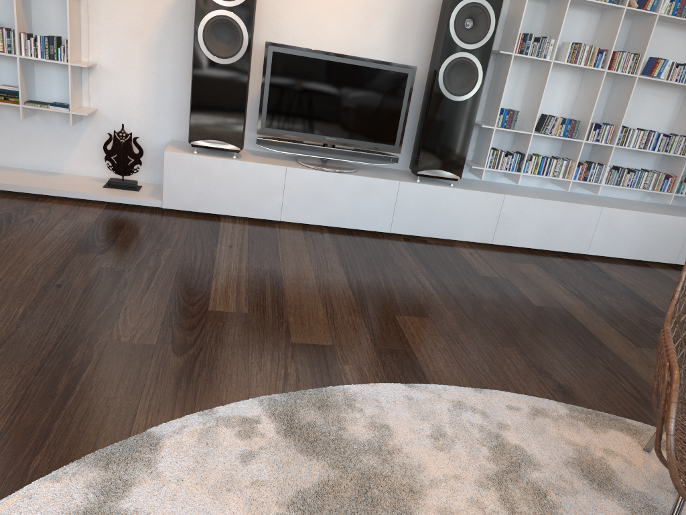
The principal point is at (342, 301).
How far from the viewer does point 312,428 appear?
1635 millimetres

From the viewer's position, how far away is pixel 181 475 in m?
1.38

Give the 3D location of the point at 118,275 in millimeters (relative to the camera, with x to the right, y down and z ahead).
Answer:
(-898, -105, 2373)

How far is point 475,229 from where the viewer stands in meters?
3.53

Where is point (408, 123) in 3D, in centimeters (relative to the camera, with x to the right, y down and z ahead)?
(40, -107, 356)

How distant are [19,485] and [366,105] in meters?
2.63

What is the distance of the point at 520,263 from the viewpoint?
339 centimetres

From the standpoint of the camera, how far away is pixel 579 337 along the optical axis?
8.32 feet

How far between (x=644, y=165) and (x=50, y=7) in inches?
144

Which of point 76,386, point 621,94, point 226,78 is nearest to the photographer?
point 76,386

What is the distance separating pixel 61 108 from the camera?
3.07m

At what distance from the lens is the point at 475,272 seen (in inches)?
122

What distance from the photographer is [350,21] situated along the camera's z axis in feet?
10.8

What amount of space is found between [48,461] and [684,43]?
4.04m

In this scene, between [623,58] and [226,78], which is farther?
[623,58]

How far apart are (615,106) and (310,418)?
3.00 meters

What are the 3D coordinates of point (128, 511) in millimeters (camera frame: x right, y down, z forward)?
(-459, 446, 1265)

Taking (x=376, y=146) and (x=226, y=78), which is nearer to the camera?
(x=226, y=78)

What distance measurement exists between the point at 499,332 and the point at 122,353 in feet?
4.80

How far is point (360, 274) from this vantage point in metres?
2.82

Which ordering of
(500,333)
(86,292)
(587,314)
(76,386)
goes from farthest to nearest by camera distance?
1. (587,314)
2. (500,333)
3. (86,292)
4. (76,386)

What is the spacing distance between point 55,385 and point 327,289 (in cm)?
123

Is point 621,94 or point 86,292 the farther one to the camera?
point 621,94
